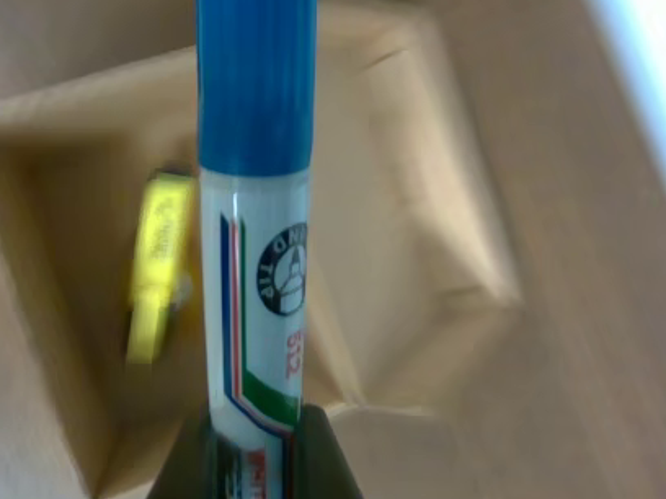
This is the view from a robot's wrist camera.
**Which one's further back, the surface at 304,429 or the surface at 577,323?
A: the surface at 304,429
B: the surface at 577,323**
B: the surface at 577,323

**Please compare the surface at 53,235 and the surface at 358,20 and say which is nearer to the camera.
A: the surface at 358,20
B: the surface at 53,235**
B: the surface at 53,235

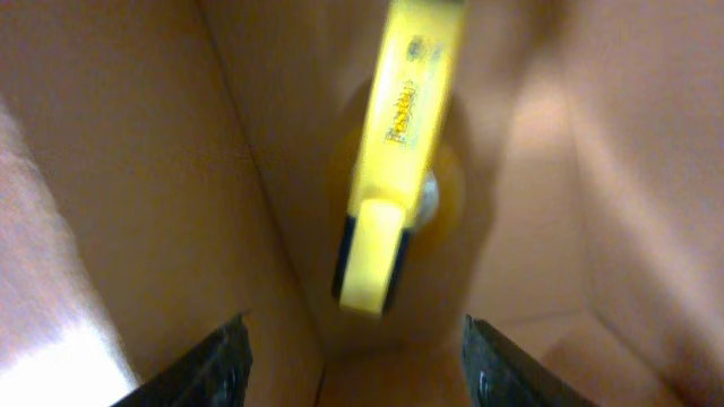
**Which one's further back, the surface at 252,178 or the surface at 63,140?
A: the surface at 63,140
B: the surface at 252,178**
B: the surface at 252,178

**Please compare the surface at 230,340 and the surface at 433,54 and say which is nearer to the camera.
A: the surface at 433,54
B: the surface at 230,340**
B: the surface at 230,340

